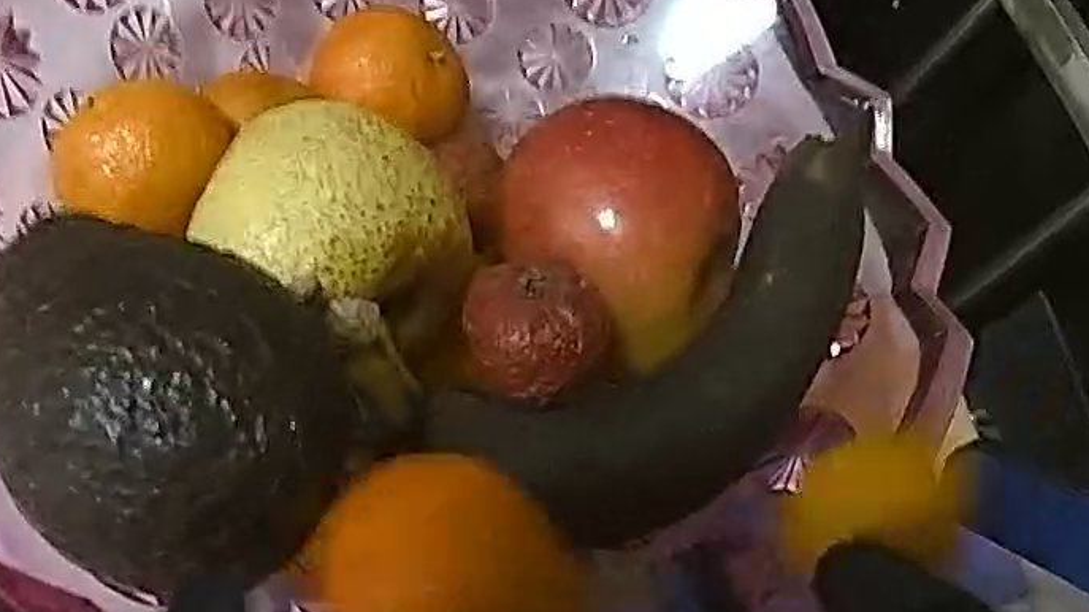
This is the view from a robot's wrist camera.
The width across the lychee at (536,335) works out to 0.031 m.
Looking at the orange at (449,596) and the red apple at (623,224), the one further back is the red apple.
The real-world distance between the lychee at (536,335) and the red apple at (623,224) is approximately 0.040 m.
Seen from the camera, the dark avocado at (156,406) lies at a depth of 0.133 m.
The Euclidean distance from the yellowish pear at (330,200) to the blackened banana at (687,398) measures 0.089 m.
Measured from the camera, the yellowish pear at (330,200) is 0.180 m away.
